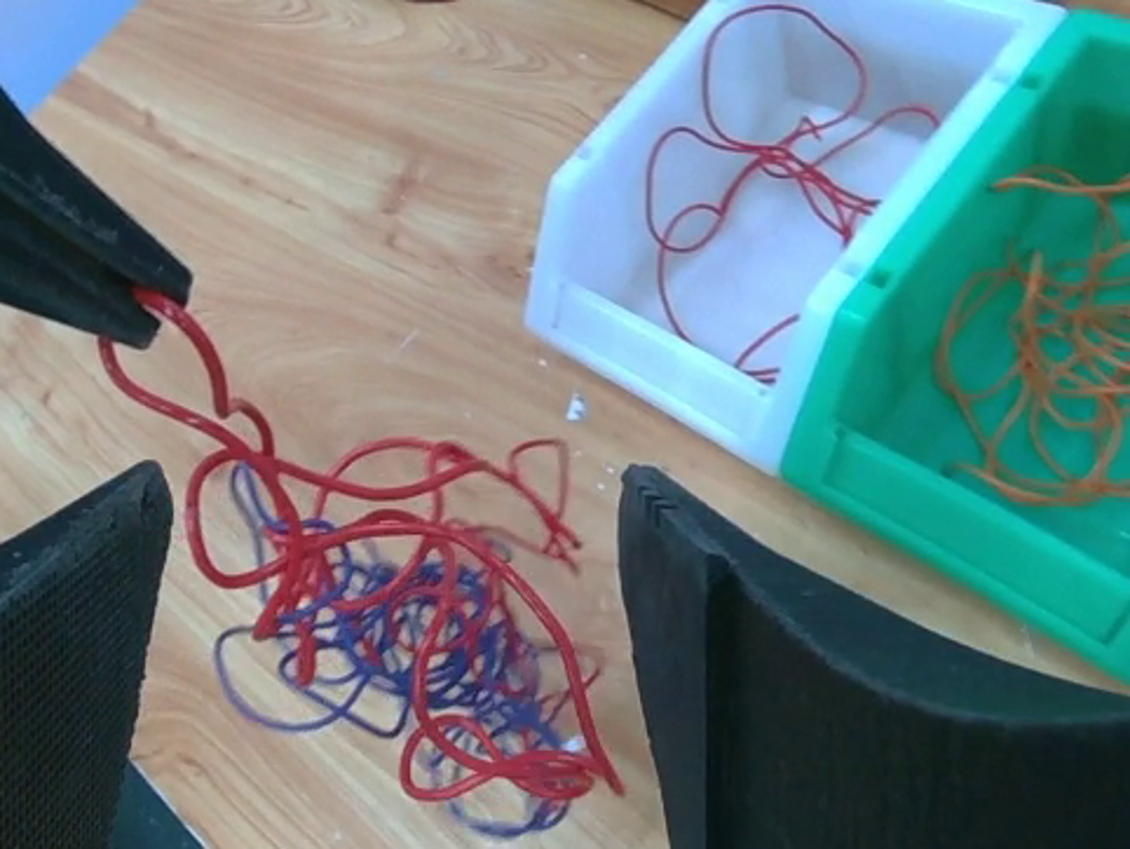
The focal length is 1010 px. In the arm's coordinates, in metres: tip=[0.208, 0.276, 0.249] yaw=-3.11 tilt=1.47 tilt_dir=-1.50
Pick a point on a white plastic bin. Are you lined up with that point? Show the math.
White plastic bin: at (945, 38)
Where the gripper would land if it went straight down: (672, 798)
Offset right in the picture: about 0.144 m
Offset up in the picture: about 0.241 m
Picture right, in the arm's axes = (cos(yaw), sin(yaw)) = (cos(-3.11), sin(-3.11)) = (-1.000, -0.032)
Picture up, in the arm's axes = (-sin(yaw), cos(yaw)) = (0.032, -1.000)
Move = offset right * picture right + offset up * picture up = 0.144 * (-1.000, -0.032) + 0.241 * (0.032, -1.000) = (-0.136, -0.246) m
Target = tip + move = (0.208, 0.276) + (-0.136, -0.246) = (0.072, 0.030) m
Distance to move = sqrt((-0.136)^2 + (-0.246)^2) = 0.281 m
Lined up (within 0.02 m)? 0.281 >= 0.02, so no
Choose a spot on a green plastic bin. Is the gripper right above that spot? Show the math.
Green plastic bin: at (1077, 566)
Where the gripper would land if it went straight down: (672, 798)
Offset right in the picture: about 0.128 m
Offset up in the picture: about 0.044 m
Picture right, in the arm's axes = (cos(yaw), sin(yaw)) = (cos(-3.11), sin(-3.11)) = (-1.000, -0.032)
Picture up, in the arm's axes = (-sin(yaw), cos(yaw)) = (0.032, -1.000)
Move = offset right * picture right + offset up * picture up = 0.128 * (-1.000, -0.032) + 0.044 * (0.032, -1.000) = (-0.127, -0.048) m
Target = tip + move = (0.208, 0.276) + (-0.127, -0.048) = (0.081, 0.228) m
Distance to move = sqrt((-0.127)^2 + (-0.048)^2) = 0.136 m
Lined up (within 0.02 m)? 0.136 >= 0.02, so no
